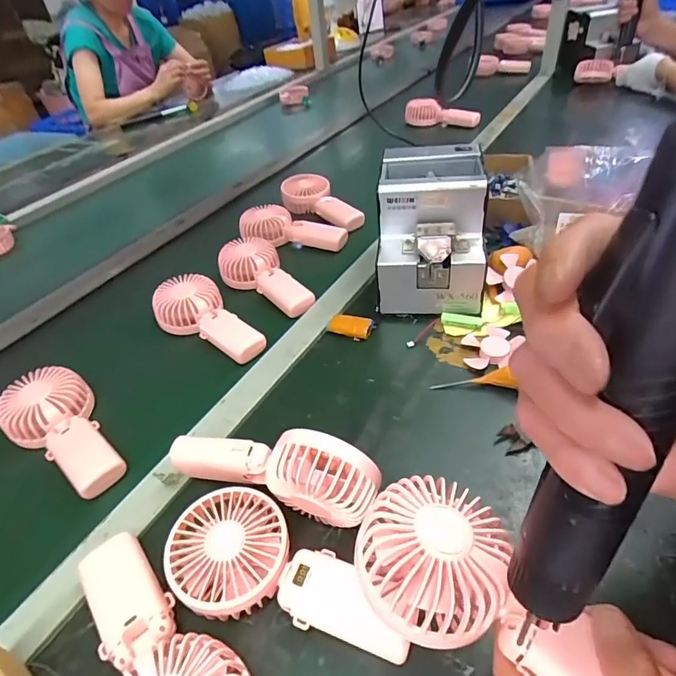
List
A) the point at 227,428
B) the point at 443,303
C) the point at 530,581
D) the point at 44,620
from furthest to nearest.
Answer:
the point at 443,303 > the point at 227,428 > the point at 44,620 > the point at 530,581

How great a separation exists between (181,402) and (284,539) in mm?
276

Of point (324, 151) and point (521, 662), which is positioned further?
point (324, 151)

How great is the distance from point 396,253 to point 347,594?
1.180 ft

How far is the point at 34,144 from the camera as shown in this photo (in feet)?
7.567

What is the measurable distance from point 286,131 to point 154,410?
1.183 metres

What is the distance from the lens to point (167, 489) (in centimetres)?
42.2

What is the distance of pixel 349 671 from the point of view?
308 millimetres

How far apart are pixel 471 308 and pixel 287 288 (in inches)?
9.46

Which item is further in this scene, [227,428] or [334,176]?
[334,176]

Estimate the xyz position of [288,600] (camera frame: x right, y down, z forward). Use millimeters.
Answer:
(-34, 183, 320)

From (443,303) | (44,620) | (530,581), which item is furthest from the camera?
(443,303)

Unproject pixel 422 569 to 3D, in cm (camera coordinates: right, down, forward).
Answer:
(4.6, 12.7, 25.2)

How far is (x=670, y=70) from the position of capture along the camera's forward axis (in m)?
1.011

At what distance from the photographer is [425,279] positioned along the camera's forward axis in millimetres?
535

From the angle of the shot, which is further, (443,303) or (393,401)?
(443,303)

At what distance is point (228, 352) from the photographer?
0.556 m

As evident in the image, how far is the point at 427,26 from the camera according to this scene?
187.0 centimetres

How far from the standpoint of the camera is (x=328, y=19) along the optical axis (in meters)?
1.783

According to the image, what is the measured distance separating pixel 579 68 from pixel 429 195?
33.56 inches

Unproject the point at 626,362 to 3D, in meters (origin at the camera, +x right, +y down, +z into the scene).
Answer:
(0.093, 0.008, 0.148)

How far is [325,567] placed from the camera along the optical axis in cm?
33.1

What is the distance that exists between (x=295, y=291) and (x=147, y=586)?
37.8 cm
